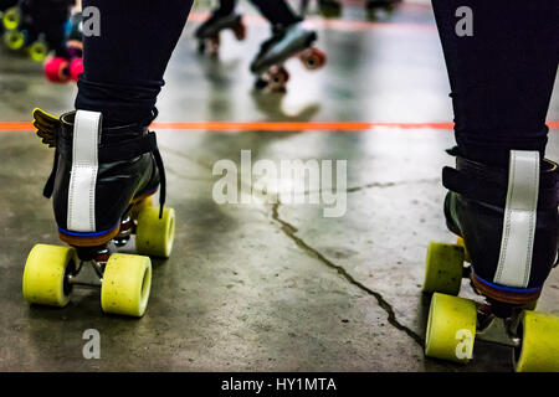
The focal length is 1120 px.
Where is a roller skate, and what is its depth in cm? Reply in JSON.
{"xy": [99, 214], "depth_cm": 110.7}
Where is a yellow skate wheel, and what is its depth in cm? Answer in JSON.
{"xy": [451, 328], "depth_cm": 107.8}
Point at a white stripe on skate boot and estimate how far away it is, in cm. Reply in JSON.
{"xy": [519, 220], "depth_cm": 102.9}
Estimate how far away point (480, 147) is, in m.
1.044
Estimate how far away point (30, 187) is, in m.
1.512
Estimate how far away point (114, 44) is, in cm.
108.7
